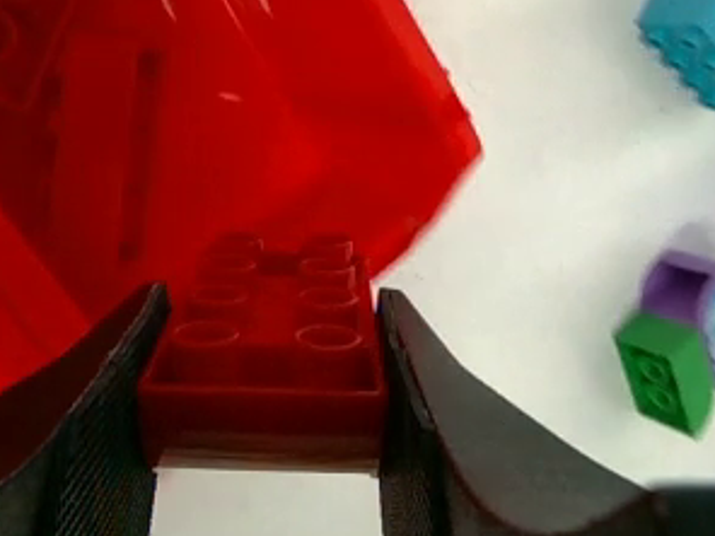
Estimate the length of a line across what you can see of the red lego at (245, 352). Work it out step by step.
Physical size ~ 2.9 cm
Edge pixels: (155, 352), (378, 352)
Size in pixels = 378 - 155 = 223 px
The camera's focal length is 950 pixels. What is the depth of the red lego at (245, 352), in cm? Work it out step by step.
Distance from the camera = focal length * physical size / size in pixels = 950 * 2.9 / 223 = 12.4 cm
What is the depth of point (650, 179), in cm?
41.2
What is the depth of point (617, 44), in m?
0.39
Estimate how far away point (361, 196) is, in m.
0.30
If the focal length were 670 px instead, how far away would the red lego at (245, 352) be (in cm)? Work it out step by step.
Distance from the camera = focal length * physical size / size in pixels = 670 * 2.9 / 223 = 8.7 cm
